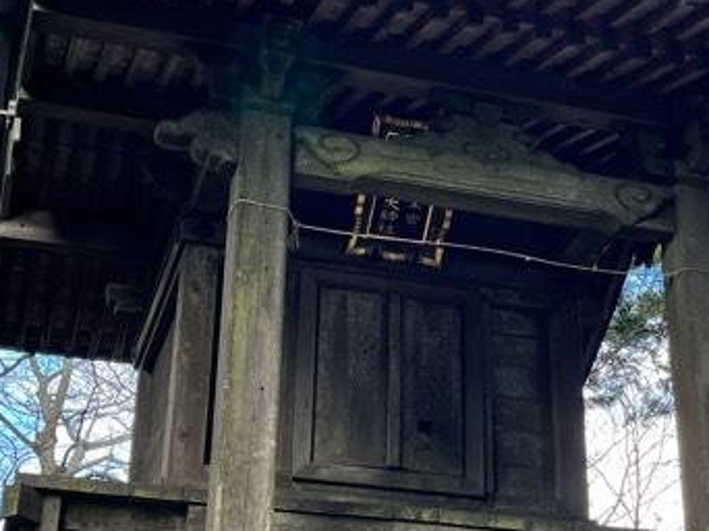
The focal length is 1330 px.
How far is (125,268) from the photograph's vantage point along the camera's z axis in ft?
33.7

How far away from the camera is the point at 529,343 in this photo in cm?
905

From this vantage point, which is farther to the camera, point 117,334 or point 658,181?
point 117,334

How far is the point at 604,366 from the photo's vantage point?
18646 mm

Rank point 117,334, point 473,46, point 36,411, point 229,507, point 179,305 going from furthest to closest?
point 36,411 → point 117,334 → point 179,305 → point 473,46 → point 229,507

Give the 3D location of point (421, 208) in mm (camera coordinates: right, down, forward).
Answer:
(443, -374, 8729)

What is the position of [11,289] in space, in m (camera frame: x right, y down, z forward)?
(-2.74, 0.19, 10.84)

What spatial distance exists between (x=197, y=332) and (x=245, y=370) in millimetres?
2236

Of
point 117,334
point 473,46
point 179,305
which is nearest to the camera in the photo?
point 473,46

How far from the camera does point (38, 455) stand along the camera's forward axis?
22558 mm

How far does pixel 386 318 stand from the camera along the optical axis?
8.73 metres

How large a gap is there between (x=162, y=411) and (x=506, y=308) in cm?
246

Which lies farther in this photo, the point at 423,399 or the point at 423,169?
the point at 423,399

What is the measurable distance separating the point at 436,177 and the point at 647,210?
4.23 ft

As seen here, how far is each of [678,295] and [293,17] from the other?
261 centimetres

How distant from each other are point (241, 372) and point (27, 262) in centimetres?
459

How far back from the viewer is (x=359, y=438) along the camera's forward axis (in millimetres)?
8355

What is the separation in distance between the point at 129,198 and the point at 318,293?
1626mm

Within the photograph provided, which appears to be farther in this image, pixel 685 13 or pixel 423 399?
pixel 423 399

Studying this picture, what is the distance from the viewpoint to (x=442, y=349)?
28.7ft

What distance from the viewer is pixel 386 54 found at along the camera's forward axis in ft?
23.5

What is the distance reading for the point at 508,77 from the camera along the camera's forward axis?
737 cm

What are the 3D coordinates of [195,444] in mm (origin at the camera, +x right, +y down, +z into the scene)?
(-966, 1096, 8227)
